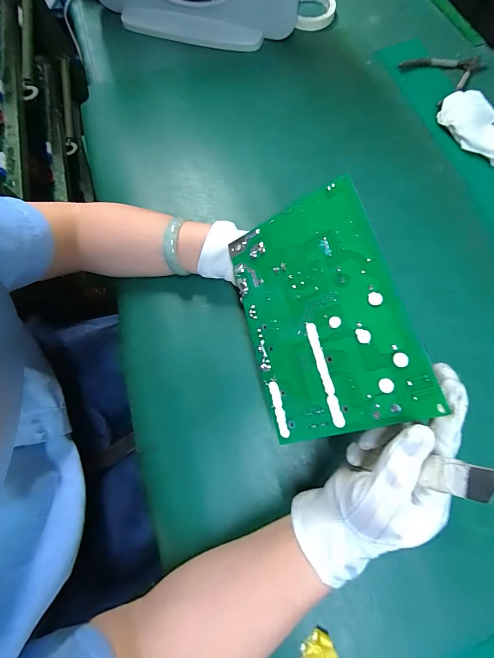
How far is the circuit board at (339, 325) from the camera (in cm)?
26.6
